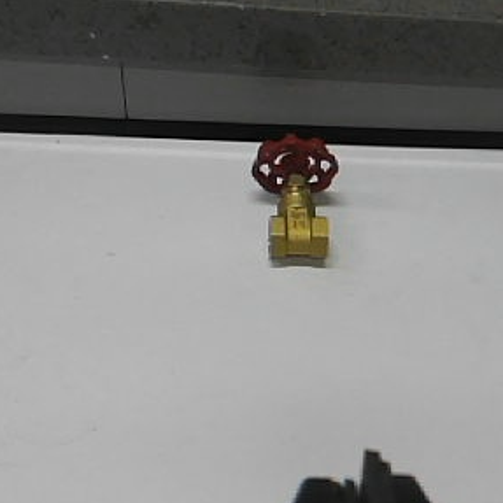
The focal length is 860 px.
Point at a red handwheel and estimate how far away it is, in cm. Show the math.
Pixel: (286, 156)
Edges: (252, 165), (335, 161)
Span in the image = sqrt((335 - 252)^2 + (165 - 161)^2) = 83 px
Actual span: about 5.0 cm
Distance = focal length * actual span / span in the image = 860 * 5.0 / 83 = 51.8 cm
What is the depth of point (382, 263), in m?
0.508
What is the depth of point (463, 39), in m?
0.539
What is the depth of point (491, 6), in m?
0.535
